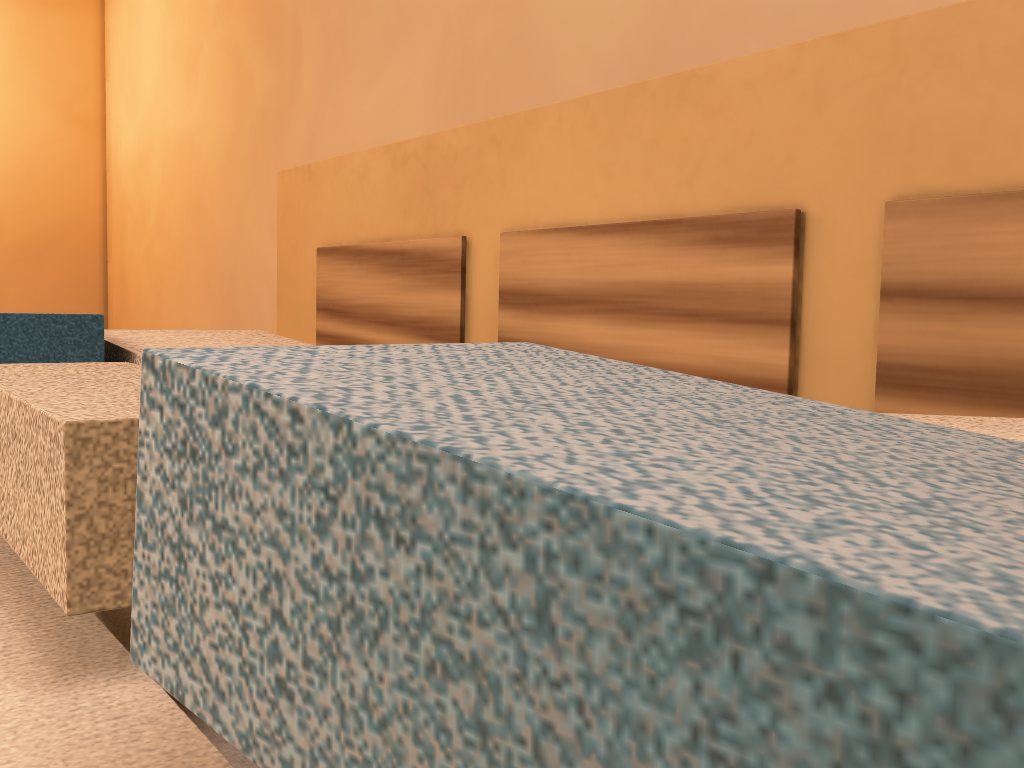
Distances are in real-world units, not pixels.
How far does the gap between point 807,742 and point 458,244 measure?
1.34 metres

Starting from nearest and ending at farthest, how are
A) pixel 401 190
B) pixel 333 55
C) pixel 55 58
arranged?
pixel 401 190 → pixel 333 55 → pixel 55 58

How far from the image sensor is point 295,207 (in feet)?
6.56

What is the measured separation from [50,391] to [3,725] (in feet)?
0.90

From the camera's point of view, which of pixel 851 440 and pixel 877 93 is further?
pixel 877 93

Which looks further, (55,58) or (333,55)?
(55,58)

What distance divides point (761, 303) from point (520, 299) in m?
0.43

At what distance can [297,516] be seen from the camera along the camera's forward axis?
1.007ft

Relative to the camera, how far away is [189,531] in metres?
0.36

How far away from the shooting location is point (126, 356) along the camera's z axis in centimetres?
135.3

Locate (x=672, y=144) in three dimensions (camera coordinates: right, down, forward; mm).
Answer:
(188, -280, 1137)

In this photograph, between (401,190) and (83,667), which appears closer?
(83,667)

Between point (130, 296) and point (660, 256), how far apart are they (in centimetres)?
275.7

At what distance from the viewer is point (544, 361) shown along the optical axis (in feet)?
1.50

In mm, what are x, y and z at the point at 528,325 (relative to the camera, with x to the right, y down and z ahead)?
(23, -82, 1356)

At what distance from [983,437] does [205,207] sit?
2688 millimetres

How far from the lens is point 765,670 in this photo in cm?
19.4

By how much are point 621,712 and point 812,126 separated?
876mm

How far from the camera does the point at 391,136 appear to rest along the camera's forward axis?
1.90 m

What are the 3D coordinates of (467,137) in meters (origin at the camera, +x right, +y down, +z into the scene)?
(-0.068, -0.376, 1.483)

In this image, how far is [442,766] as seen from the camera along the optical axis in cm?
26.3

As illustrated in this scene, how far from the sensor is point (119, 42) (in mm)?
3454

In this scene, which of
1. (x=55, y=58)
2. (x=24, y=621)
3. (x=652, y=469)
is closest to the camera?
(x=652, y=469)
